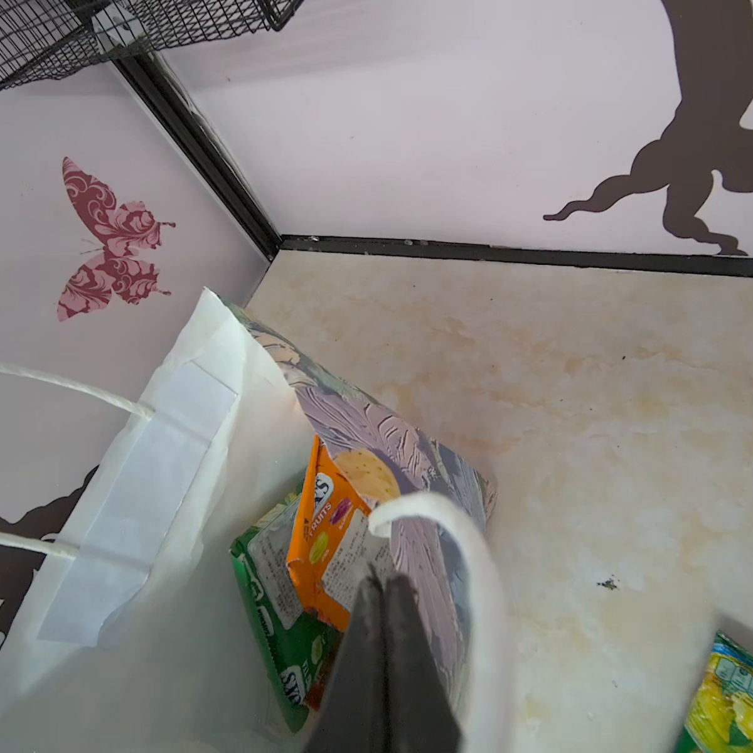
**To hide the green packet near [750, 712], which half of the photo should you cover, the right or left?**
right

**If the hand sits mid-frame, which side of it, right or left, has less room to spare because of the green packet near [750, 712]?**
right

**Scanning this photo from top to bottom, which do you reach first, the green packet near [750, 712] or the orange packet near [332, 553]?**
the orange packet

